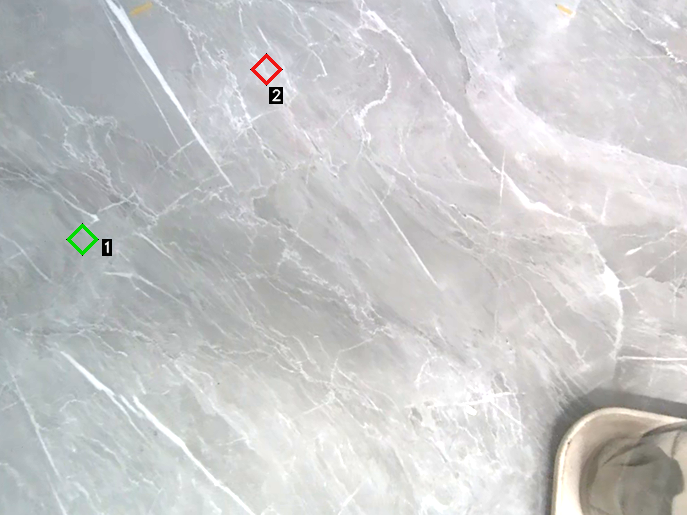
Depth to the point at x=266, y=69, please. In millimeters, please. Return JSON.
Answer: {"value_mm": 303}
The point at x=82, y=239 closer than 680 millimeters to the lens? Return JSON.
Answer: {"value": true}
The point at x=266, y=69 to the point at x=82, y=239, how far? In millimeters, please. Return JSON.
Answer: {"value_mm": 135}
